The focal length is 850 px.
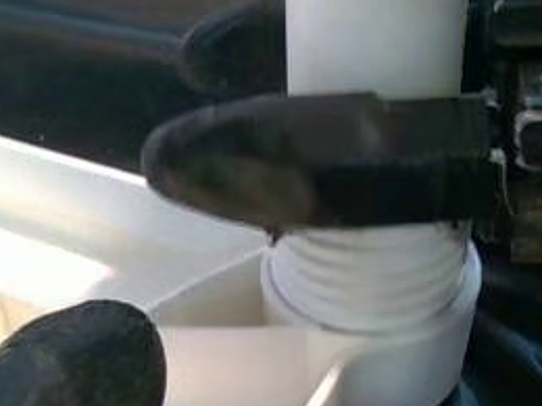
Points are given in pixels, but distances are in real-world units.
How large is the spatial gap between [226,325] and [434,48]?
0.093m

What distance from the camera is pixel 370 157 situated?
15.5 centimetres

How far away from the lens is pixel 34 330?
0.089 m

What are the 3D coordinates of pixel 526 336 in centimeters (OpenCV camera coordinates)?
(7.7, 4.0, 24.7)

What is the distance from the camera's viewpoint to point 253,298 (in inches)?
8.67

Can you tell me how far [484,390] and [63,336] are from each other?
172 millimetres

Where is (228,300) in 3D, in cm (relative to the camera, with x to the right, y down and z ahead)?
(-1.1, 2.5, 21.7)

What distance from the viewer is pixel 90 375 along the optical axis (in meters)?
0.082

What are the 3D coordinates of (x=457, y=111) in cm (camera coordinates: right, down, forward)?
(3.5, -1.7, 15.7)

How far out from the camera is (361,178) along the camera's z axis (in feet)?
0.515

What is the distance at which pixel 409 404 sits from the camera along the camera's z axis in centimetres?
21.7

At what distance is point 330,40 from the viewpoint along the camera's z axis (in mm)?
164

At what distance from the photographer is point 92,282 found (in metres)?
0.243

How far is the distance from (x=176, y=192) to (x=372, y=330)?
6.0cm

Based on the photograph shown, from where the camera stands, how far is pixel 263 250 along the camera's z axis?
0.221 meters

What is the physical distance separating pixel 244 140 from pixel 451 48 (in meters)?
0.043
